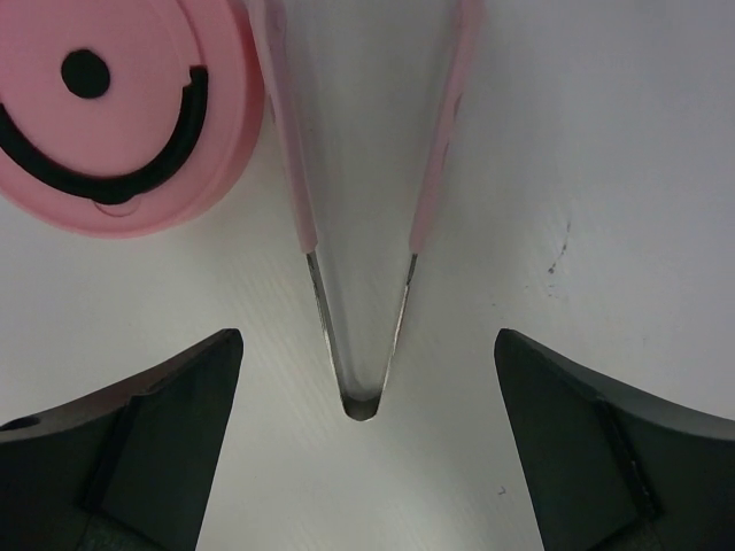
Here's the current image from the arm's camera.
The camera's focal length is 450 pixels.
depth separation the surface at (516, 401) to the surface at (211, 225) (cm): 6.5
the surface at (120, 533) distance from lens (cm): 7.9
3D dist the surface at (201, 249) to the surface at (701, 105) (cm): 21.0
distance camera to the surface at (201, 249) (cm): 19.9
the surface at (701, 105) depth (from camera) (cm): 16.9
Euclidean the surface at (211, 225)–the surface at (120, 533) (cm): 13.8
